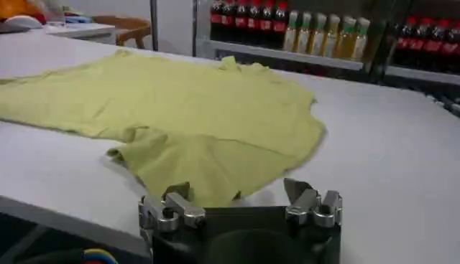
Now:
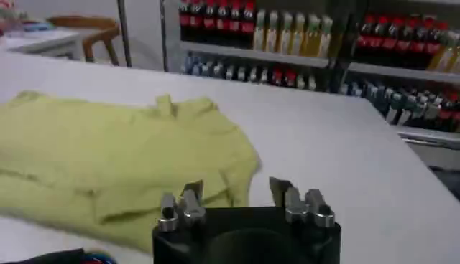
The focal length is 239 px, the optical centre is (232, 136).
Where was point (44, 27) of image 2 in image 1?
[84, 20]
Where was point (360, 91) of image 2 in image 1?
hidden
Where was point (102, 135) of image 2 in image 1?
[137, 103]
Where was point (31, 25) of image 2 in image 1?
[72, 17]
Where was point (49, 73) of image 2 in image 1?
[86, 53]
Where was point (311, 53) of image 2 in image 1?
[345, 55]
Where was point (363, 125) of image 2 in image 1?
[419, 115]
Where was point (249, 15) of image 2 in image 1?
[282, 15]
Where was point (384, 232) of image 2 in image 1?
out of view
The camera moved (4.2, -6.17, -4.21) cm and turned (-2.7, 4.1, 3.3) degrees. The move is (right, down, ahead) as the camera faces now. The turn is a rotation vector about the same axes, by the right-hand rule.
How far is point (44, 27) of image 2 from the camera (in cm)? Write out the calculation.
In image 1: (84, 20)
Lens distortion: small
Corrected for the turn = (84, 20) rotated by (2.7, -4.1, -3.3) degrees = (48, 9)
Disparity in y = 9 - 27 = -18 px
Pixels from centre = 9 - 136 = -127 px
Depth = (focal length * move down - pixels from centre * move ahead) / disparity = (239 * (-6.17) - (-127) * (-4.21)) / (-18) = (-1474.63 - 534.67) / (-18) = -2009.3 / (-18) = 111.6 cm
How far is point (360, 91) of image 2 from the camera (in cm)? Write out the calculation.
In image 1: hidden, so can't triangulate
Estimated depth: about 140.0 cm
